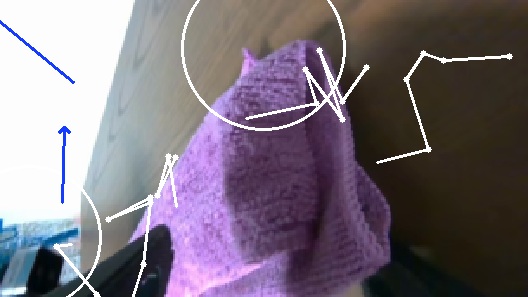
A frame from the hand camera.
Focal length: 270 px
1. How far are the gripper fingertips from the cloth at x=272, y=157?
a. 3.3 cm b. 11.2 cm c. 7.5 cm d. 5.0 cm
a
